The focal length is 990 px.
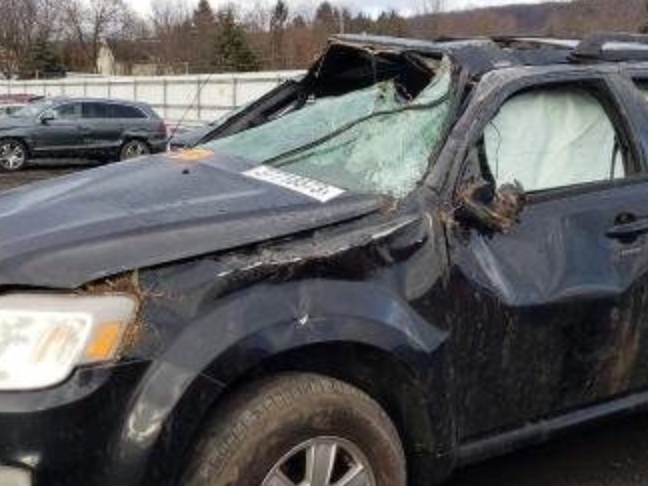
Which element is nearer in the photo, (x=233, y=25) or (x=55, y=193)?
(x=55, y=193)

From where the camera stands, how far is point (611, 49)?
4208mm

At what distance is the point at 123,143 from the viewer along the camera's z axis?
25.2 meters

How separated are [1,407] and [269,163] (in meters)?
1.52

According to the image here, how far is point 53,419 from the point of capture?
260cm

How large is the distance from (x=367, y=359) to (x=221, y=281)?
22.9 inches

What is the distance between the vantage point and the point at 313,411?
293cm

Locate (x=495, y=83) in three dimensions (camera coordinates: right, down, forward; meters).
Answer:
(0.63, -0.58, 3.67)

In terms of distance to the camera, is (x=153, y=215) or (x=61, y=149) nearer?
(x=153, y=215)

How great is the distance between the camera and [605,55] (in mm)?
4152

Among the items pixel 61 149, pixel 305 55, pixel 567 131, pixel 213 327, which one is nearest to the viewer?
pixel 213 327

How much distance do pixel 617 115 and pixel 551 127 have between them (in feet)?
1.13

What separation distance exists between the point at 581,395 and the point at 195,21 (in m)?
75.3

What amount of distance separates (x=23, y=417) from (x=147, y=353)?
1.17 feet

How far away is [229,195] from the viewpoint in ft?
10.9

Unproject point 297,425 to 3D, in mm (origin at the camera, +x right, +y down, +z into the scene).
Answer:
(-80, 537, 2900)

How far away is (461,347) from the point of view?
3.30 metres

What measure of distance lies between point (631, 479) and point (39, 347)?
8.84 feet

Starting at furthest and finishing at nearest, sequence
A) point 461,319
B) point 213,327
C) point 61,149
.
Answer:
point 61,149 > point 461,319 > point 213,327

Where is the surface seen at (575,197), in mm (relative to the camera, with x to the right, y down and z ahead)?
(944, -173, 3713)

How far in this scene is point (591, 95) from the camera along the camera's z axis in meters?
3.99

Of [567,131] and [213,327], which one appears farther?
[567,131]

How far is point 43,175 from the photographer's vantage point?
23697 millimetres
